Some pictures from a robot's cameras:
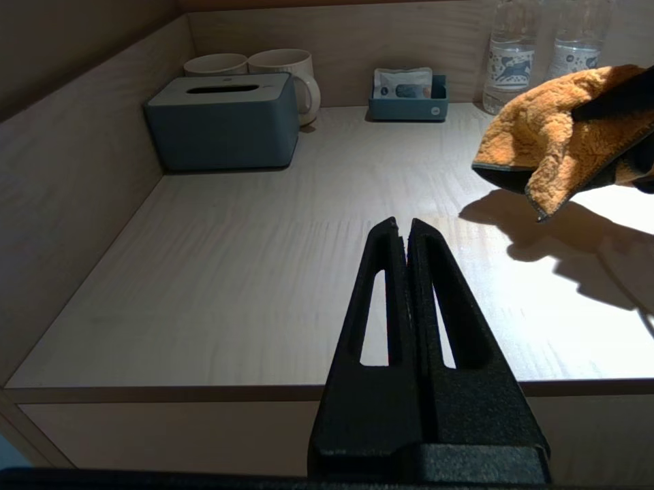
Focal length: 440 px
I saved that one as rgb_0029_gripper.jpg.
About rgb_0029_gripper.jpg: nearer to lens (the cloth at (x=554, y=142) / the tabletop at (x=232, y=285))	The cloth.
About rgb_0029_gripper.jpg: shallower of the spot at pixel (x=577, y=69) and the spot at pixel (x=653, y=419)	The spot at pixel (x=653, y=419).
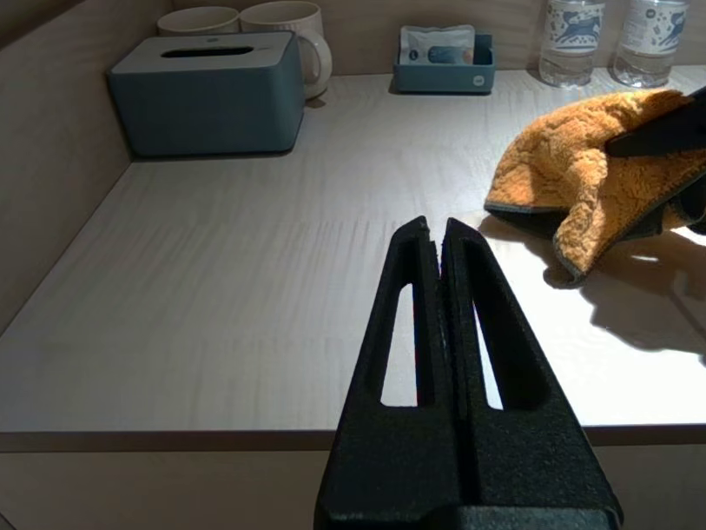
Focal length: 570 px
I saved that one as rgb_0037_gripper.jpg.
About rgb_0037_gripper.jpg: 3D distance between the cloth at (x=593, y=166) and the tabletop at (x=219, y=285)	11 inches.
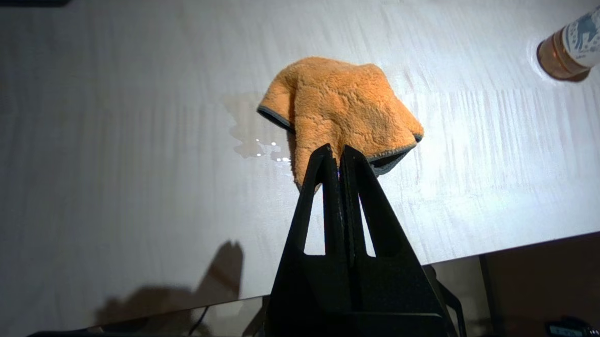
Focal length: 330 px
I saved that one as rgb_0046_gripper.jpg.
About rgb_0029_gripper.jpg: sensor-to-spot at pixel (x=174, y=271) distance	17 inches.
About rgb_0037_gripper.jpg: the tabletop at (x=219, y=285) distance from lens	16 inches.
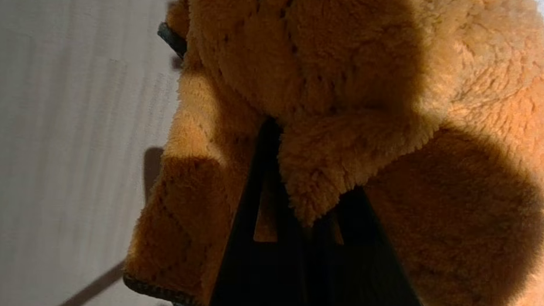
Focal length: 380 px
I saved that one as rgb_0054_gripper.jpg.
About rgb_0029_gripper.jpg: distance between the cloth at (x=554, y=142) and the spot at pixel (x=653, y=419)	9 inches.
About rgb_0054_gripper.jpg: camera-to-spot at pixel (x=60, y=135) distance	6 inches.
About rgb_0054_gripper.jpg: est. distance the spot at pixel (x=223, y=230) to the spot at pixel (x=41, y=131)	4 inches.
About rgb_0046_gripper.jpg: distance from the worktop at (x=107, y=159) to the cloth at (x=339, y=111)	9 inches.
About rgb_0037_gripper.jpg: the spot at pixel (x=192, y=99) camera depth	21 inches.
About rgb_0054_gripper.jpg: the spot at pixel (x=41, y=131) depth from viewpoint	6 inches.
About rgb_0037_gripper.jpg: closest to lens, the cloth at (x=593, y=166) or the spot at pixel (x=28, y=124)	The cloth at (x=593, y=166).
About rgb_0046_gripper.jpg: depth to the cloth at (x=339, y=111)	12 inches.
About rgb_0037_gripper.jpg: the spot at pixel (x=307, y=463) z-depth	13 inches.
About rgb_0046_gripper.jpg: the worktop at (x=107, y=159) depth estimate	13 inches.
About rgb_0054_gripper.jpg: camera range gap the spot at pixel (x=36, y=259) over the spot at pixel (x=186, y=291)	2 inches.
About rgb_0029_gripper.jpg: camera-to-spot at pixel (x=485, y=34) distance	25 inches.
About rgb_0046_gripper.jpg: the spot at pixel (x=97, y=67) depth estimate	13 inches.
